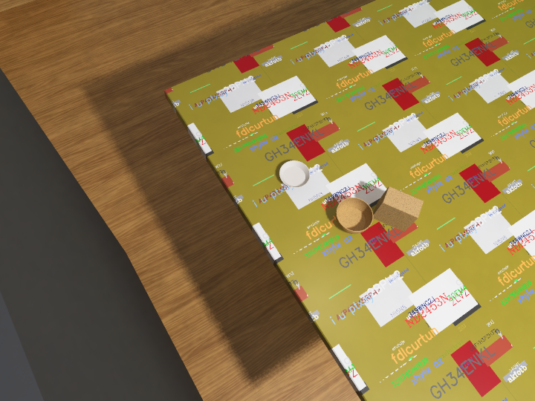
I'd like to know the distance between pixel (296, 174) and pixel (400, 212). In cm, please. Approximately 21.9 cm.
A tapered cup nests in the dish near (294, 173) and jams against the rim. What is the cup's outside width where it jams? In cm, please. Approximately 6.0 cm.
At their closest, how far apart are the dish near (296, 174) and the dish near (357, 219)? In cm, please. Approximately 7.9 cm.
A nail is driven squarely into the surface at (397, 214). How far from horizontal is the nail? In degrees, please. Approximately 0°.
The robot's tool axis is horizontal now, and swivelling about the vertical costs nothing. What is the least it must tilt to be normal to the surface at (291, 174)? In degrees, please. Approximately 90°.
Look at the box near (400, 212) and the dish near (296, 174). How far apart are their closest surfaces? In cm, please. Approximately 14.4 cm.
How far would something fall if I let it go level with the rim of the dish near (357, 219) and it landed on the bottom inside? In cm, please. Approximately 2.8 cm.
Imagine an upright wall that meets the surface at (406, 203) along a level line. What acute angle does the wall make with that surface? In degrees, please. Approximately 90°.
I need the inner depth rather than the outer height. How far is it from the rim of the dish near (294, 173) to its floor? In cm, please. Approximately 1.0 cm.
